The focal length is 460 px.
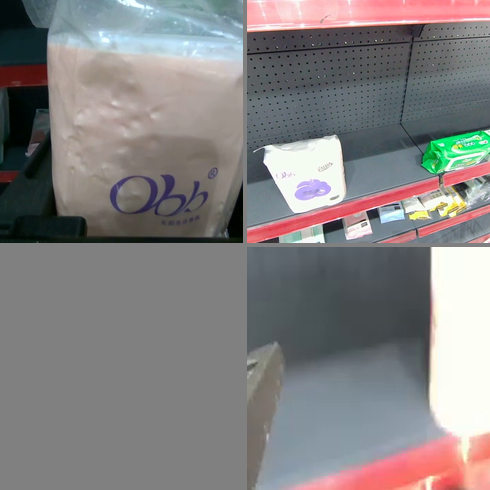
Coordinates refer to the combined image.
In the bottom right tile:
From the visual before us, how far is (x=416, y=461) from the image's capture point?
16.74 inches

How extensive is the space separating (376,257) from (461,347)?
0.285 metres

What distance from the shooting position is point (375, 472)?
41.9 cm

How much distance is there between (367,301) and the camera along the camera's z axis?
0.585 meters

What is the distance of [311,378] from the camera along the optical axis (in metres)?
0.501

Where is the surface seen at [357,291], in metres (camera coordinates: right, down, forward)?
(-0.013, -0.098, 0.598)

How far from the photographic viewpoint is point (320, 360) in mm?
520

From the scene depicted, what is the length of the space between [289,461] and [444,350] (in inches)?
6.75

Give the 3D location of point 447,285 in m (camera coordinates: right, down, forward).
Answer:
(0.061, -0.064, 0.356)

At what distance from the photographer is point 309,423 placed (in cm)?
46.0

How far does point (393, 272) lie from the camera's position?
24.42 inches

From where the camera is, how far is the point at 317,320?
1.848 feet

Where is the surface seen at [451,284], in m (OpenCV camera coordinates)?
(0.064, -0.064, 0.351)

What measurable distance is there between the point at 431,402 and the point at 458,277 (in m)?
0.162

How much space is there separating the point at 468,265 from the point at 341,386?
213 mm

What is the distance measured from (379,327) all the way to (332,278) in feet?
0.365

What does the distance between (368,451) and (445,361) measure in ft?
0.364

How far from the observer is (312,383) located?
496mm
